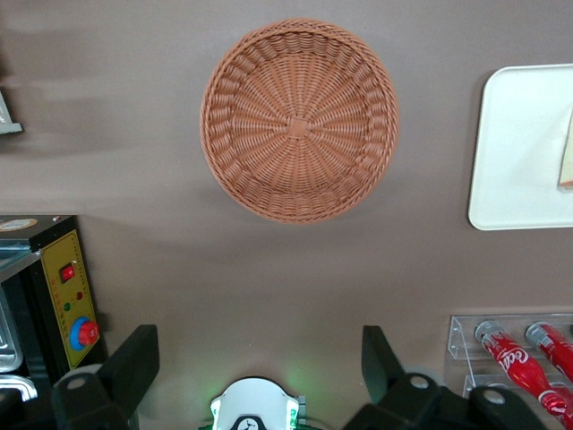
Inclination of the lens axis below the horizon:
72°
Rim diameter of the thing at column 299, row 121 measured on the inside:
280 millimetres
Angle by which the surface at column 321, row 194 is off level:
35°
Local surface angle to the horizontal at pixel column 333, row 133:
1°
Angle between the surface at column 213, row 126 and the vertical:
38°
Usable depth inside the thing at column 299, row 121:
43 millimetres
